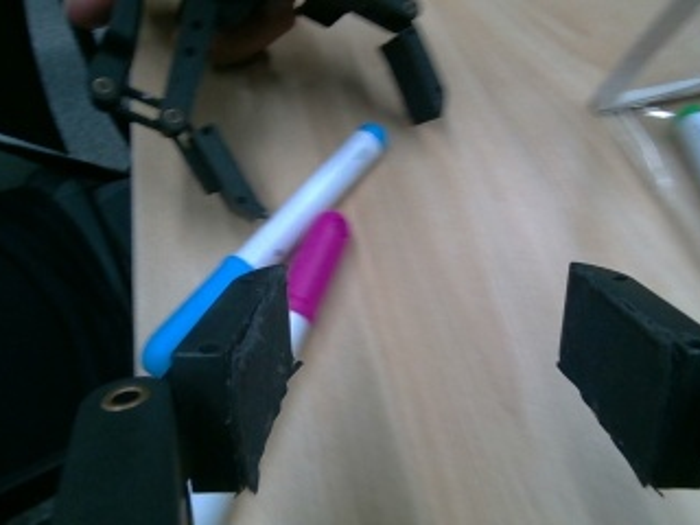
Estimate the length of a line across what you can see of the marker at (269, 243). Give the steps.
Physical size: about 13.3 cm
Edges: (144, 367), (384, 131)
Apparent size = sqrt((384 - 144)^2 + (367 - 131)^2) = 337 px
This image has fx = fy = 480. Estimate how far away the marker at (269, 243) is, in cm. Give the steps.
Depth = focal length * physical size / apparent size = 480 * 13.3 / 337 = 18.9 cm
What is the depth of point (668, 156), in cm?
22.5
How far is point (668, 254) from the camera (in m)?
0.195
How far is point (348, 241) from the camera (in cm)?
19.4
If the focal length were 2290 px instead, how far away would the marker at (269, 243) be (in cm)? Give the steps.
Depth = focal length * physical size / apparent size = 2290 * 13.3 / 337 = 90.4 cm
